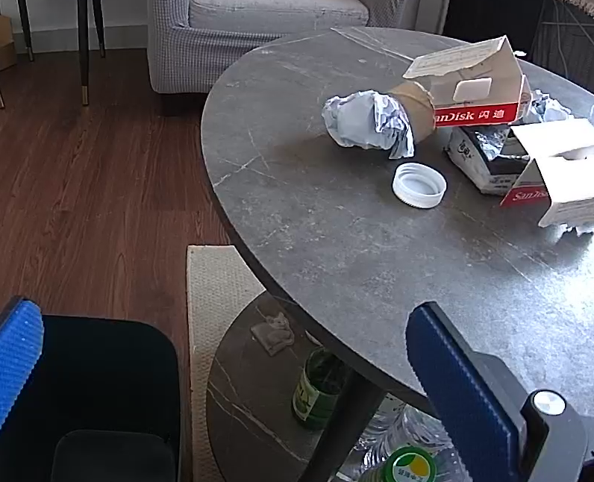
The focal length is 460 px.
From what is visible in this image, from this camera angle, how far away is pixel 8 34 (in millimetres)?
1356

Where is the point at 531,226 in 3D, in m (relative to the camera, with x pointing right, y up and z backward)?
(0.146, 0.004, -0.258)

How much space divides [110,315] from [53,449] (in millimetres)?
278

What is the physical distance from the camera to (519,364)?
0.186 meters

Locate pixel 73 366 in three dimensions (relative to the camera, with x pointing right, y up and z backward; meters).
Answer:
(-0.260, -0.160, -0.492)

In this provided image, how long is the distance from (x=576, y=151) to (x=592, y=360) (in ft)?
0.415

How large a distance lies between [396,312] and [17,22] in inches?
73.11

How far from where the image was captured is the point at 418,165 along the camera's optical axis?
0.271 metres

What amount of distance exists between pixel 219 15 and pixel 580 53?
1357mm

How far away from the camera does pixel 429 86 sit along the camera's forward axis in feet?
0.914

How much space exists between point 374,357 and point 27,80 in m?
1.640

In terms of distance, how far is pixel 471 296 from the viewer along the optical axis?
21.3 cm

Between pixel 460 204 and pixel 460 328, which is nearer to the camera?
pixel 460 328

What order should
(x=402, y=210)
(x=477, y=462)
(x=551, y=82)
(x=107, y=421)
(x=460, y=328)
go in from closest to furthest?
(x=477, y=462) → (x=460, y=328) → (x=402, y=210) → (x=551, y=82) → (x=107, y=421)

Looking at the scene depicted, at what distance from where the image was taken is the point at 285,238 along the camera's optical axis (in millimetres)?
225

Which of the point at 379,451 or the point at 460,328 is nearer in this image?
the point at 460,328

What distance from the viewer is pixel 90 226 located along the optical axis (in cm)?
91.7

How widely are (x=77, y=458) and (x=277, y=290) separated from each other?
0.565 meters

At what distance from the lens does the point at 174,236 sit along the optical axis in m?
0.934

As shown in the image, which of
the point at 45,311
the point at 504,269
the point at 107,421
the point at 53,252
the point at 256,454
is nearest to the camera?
the point at 504,269

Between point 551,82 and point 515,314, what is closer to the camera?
point 515,314

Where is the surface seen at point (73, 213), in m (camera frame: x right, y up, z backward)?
(-0.493, 0.051, -0.932)

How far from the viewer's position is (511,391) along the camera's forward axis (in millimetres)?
81
